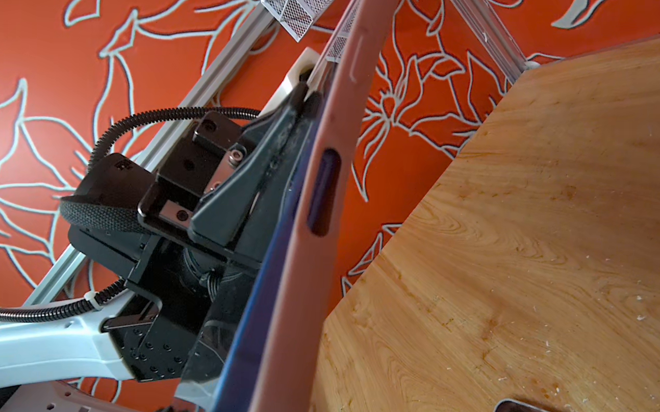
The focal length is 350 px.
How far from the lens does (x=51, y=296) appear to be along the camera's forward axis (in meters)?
0.609

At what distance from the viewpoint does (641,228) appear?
31.5 cm

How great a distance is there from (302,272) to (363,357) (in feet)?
1.631

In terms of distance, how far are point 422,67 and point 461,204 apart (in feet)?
0.953

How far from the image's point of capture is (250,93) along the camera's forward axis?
644mm

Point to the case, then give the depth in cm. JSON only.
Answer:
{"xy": [324, 224], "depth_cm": 7.5}

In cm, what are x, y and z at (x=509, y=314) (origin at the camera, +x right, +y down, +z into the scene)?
(19.4, 11.1, 36.6)

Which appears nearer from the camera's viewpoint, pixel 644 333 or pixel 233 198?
pixel 233 198

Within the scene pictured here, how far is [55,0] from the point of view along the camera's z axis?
1.855ft

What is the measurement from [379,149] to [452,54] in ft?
0.765

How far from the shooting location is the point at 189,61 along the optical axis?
2.023 feet

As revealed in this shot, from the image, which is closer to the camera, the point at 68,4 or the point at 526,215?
the point at 526,215

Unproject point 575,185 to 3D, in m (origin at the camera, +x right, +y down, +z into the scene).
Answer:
(0.294, -0.022, 0.409)

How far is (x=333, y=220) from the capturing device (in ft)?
0.250

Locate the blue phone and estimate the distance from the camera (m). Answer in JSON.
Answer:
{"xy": [253, 326], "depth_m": 0.062}

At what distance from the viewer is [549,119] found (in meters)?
0.530

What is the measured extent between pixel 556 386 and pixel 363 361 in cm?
27.4

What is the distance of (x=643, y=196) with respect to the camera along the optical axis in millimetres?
335

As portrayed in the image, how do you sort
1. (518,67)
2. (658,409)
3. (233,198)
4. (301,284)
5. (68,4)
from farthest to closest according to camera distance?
(518,67), (68,4), (658,409), (233,198), (301,284)
